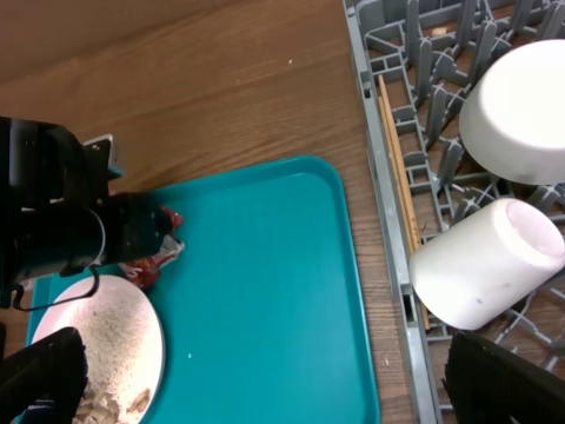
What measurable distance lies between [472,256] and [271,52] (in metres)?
0.378

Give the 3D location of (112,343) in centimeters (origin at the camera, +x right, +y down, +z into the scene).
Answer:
(-19.3, 14.9, 42.3)

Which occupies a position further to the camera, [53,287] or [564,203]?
[53,287]

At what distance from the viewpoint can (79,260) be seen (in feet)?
1.036

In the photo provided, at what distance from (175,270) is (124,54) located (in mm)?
384

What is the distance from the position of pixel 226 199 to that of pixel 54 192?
204 millimetres

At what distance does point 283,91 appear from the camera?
486 mm

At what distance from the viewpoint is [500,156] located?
1.020ft

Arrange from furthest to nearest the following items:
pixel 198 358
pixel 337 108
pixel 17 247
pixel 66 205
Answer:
pixel 337 108
pixel 198 358
pixel 66 205
pixel 17 247

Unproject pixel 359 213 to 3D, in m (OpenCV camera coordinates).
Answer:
(0.080, 0.002, 0.402)

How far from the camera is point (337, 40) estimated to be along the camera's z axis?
0.487m

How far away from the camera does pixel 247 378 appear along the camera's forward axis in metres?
0.378

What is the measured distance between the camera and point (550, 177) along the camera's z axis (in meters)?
0.307

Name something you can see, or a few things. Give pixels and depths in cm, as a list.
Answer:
- white bowl (545, 112): 29.0 cm

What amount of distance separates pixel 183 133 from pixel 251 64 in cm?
13.3

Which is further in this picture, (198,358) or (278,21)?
(278,21)

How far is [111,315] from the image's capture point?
439 millimetres

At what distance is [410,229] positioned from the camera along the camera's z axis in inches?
13.93
